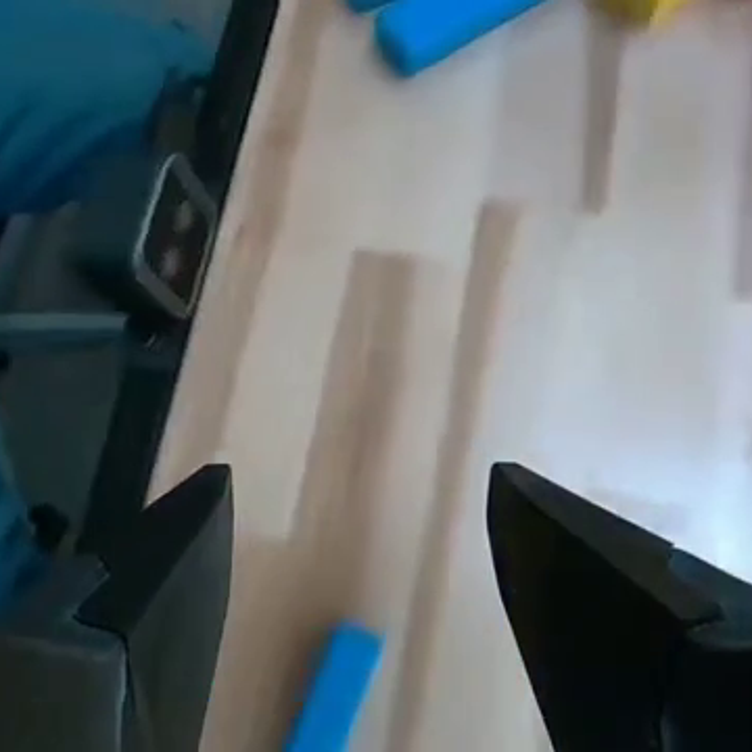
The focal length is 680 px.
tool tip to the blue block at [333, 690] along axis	0.051 m
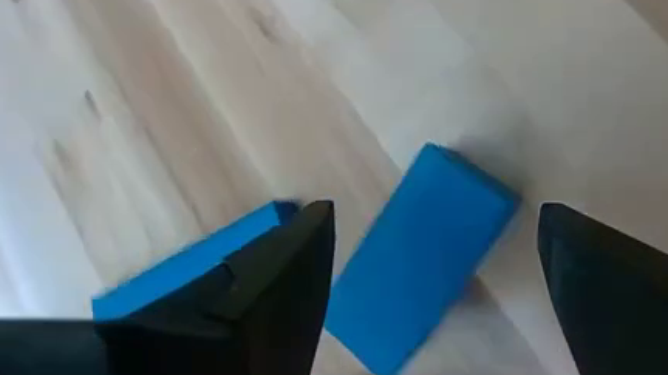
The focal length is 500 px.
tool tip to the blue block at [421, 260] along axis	0.017 m
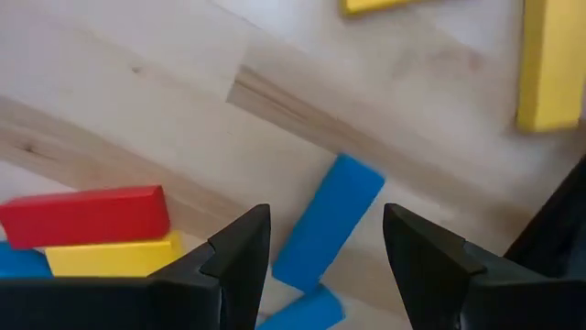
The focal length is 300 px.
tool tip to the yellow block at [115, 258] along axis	0.050 m
